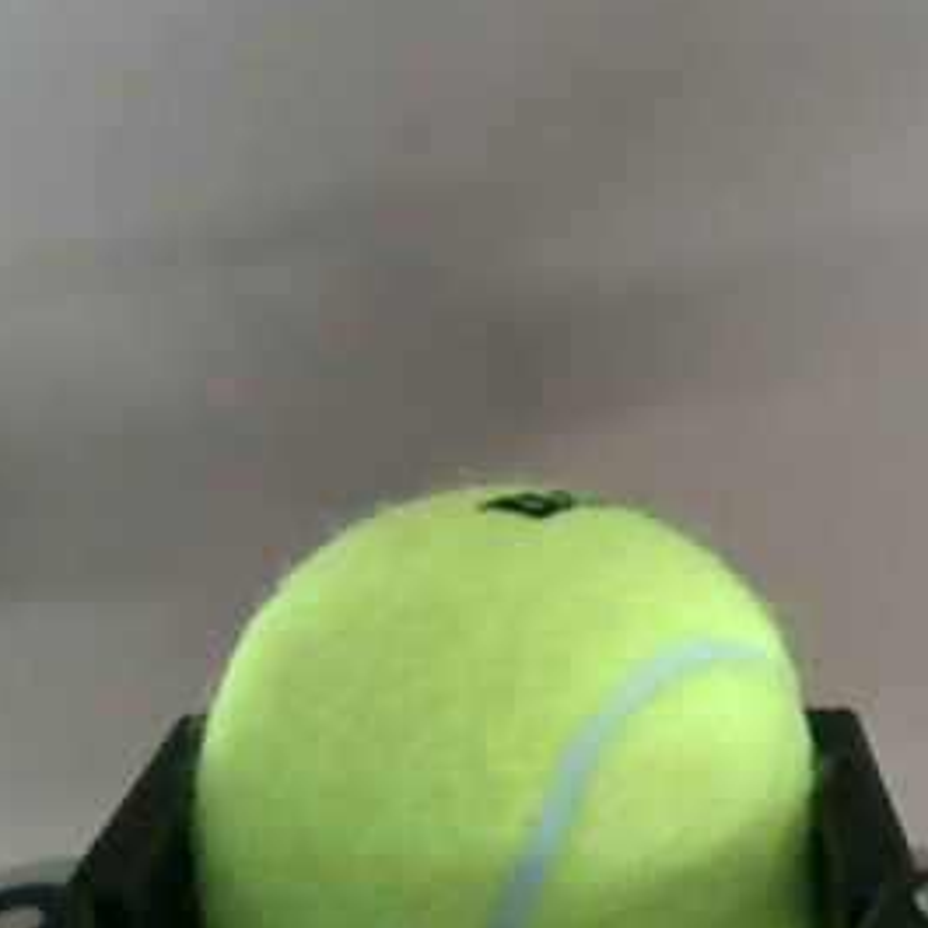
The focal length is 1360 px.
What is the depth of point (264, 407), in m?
0.319
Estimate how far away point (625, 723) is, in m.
0.125
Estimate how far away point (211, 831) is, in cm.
13.0
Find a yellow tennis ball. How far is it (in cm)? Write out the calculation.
Location: (502, 772)
Edges: (197, 796), (807, 796)
Apparent size = 807 - 197 = 610 px
True size: about 6.0 cm
Depth = focal length * true size / apparent size = 1360 * 6.0 / 610 = 13.4 cm
